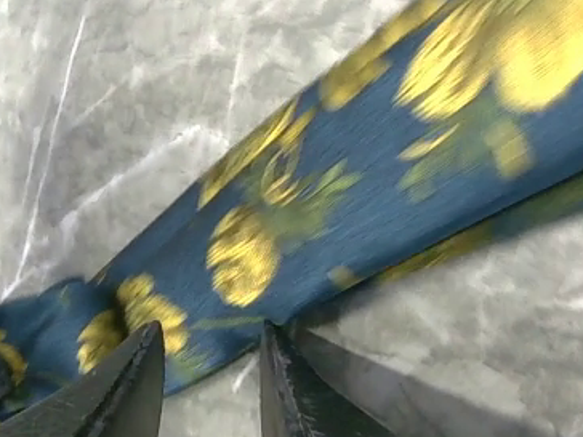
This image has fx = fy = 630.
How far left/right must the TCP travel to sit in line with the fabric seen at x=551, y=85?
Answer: 52 mm to the right
